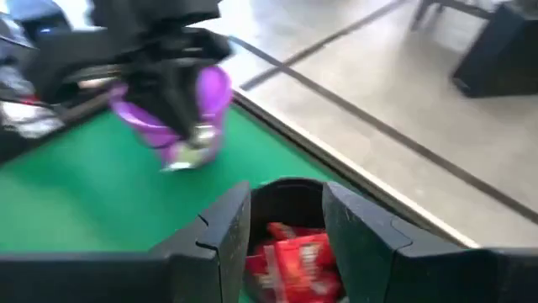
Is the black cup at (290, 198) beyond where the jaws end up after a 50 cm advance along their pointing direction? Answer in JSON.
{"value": false}
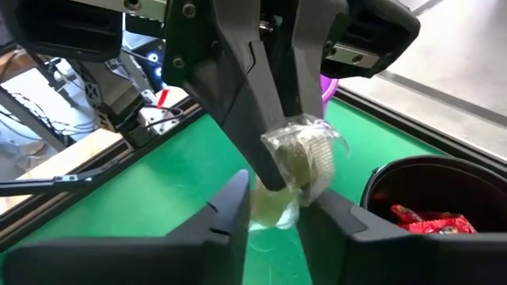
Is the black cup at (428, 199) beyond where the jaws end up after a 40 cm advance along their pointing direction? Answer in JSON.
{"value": false}
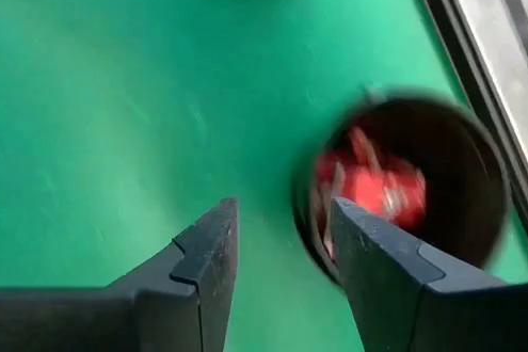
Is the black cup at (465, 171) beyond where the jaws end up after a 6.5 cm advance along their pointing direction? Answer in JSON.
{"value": true}
